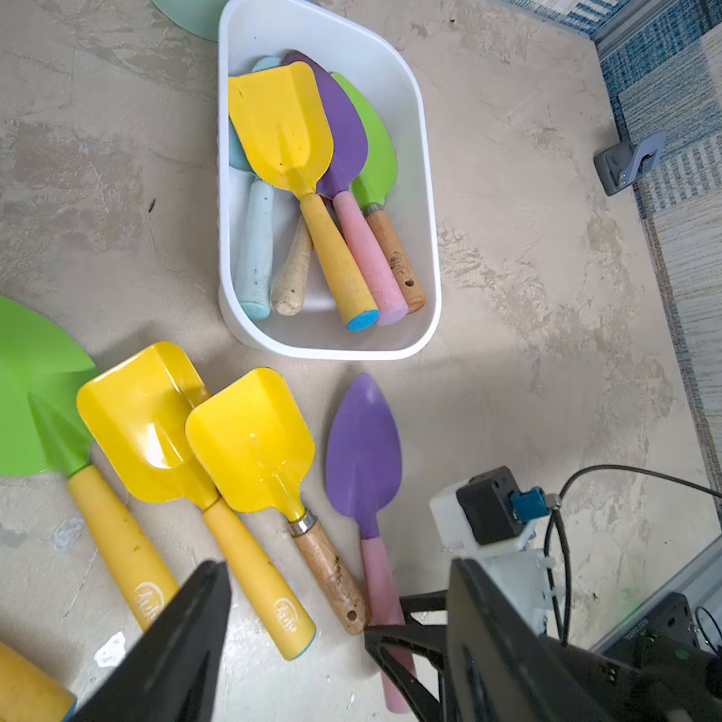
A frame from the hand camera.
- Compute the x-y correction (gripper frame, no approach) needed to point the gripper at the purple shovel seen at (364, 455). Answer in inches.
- You'd move 0.7 in to the right and 5.0 in down.
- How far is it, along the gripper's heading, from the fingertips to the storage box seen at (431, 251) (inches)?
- About 9.6 in along the axis.
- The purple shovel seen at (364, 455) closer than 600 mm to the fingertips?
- Yes.
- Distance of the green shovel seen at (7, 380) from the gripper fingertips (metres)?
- It's 0.218 m.
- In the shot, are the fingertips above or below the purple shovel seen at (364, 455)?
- The fingertips appear below the purple shovel seen at (364, 455) in the shot.
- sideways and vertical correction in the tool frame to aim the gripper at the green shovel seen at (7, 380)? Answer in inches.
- The in-plane displacement from the gripper axis to the green shovel seen at (7, 380) amounts to 7.0 in to the left and 0.9 in down.
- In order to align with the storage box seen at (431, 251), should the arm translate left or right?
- Right for the storage box seen at (431, 251).
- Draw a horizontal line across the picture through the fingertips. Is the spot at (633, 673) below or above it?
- In the picture, the spot at (633, 673) is below the fingertips.
